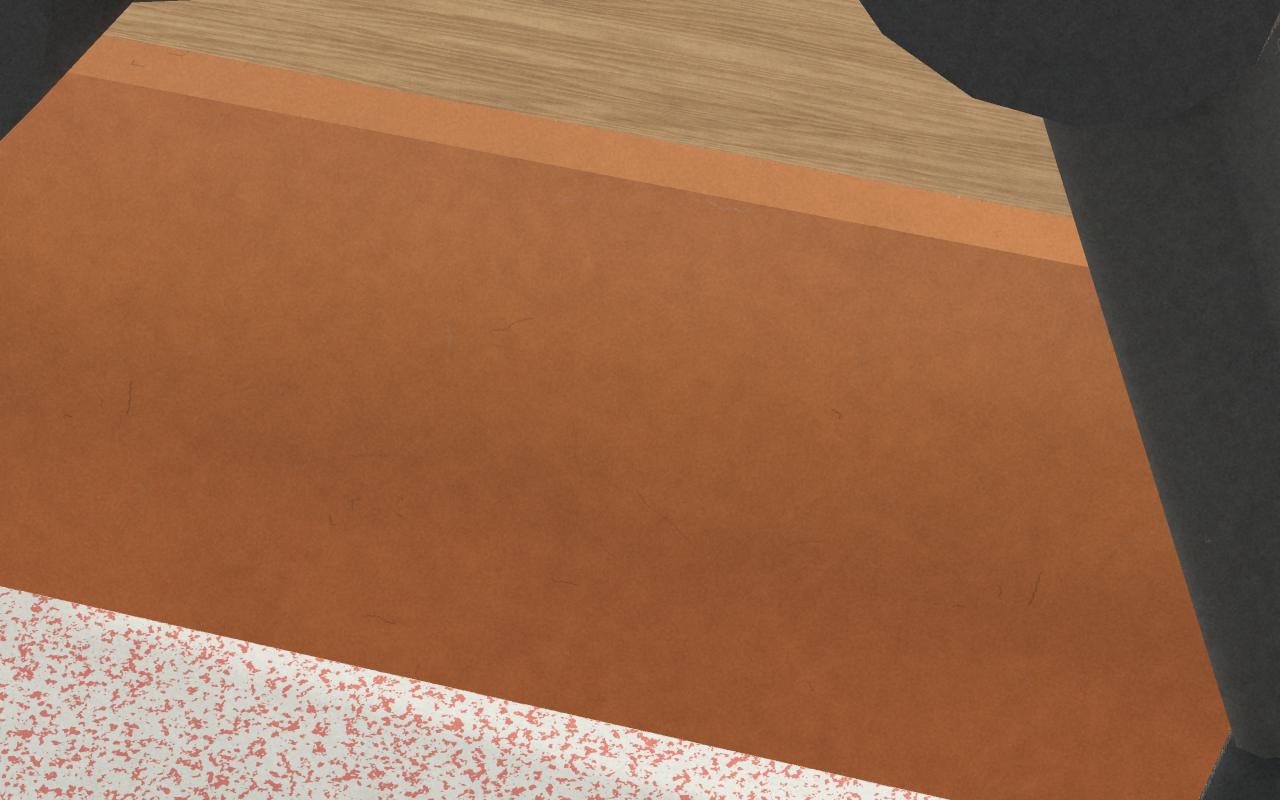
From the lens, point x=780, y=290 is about one thousand eighty millimetres away.
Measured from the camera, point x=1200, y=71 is seven hundred nine millimetres away.
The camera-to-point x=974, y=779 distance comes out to one thousand one hundred ninety-five millimetres.
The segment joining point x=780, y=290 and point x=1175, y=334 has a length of three hundred thirteen millimetres.
